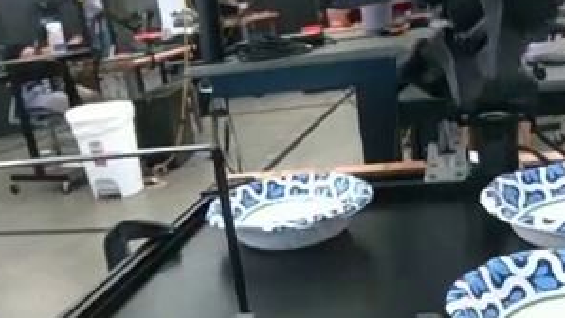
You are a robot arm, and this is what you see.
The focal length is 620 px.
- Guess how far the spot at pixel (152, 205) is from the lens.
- approximately 4.08 metres
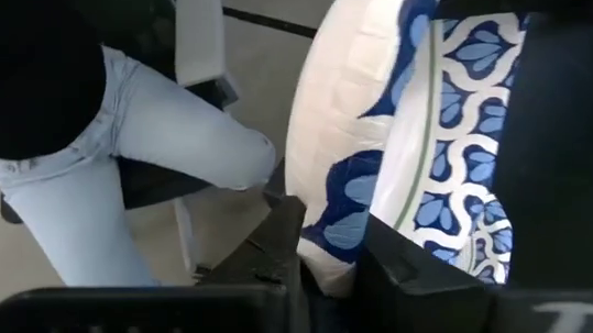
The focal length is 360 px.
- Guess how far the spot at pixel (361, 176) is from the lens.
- approximately 0.08 metres
